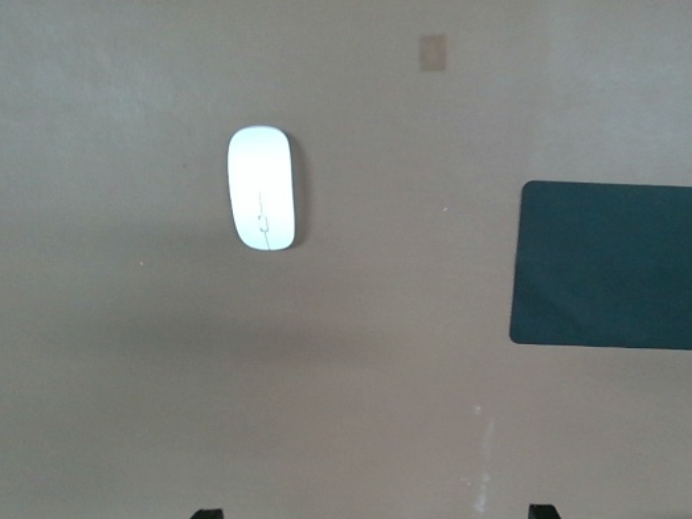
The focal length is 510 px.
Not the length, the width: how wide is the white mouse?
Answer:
About 5.9cm.
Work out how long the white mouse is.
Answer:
About 11.3cm.
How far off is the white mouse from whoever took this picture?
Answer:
About 47.2cm.
